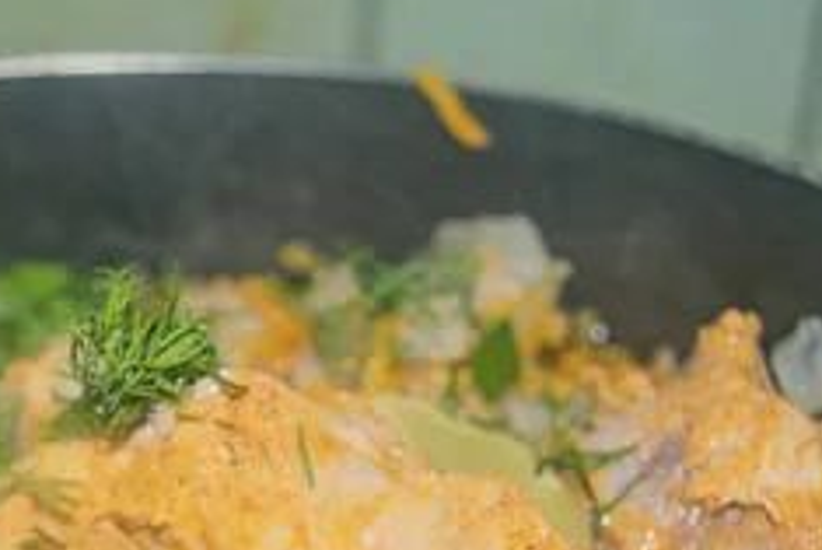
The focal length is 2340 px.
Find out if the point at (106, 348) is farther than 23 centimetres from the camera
yes

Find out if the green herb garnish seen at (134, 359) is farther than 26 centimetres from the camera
yes

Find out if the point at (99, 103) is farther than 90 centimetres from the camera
no

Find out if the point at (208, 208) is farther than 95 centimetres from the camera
no

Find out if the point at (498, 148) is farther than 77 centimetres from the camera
no

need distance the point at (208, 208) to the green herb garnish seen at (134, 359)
9 centimetres

